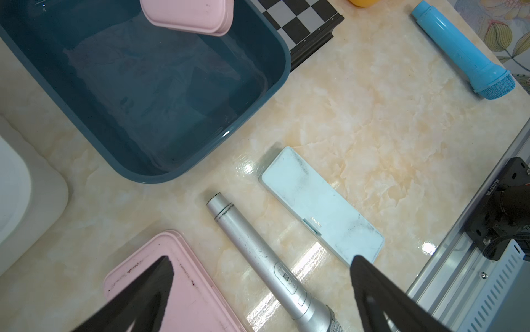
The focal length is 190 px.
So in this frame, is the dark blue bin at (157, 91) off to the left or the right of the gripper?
Left.
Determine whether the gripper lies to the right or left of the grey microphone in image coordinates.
Left.
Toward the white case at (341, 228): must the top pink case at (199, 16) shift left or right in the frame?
Right.
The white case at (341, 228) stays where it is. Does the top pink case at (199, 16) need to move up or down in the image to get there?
Down.
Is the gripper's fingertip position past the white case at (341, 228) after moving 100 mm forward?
No.
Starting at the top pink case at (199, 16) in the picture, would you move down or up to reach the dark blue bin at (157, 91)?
Down.
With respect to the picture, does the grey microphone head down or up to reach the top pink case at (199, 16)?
Up.
